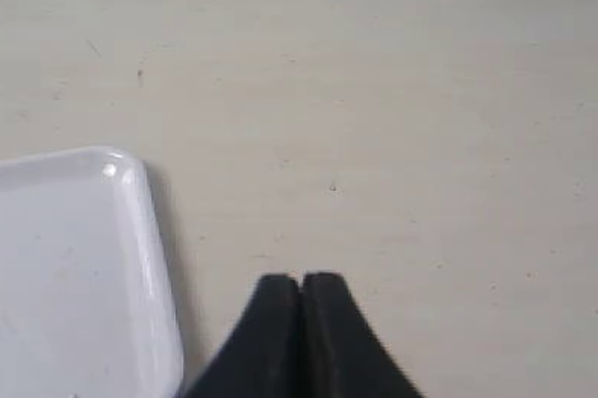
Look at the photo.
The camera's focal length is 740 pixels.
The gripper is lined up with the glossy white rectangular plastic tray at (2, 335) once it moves 0.130 metres to the left and 0.127 metres down.
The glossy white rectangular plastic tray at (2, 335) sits 0.329 metres from the camera.
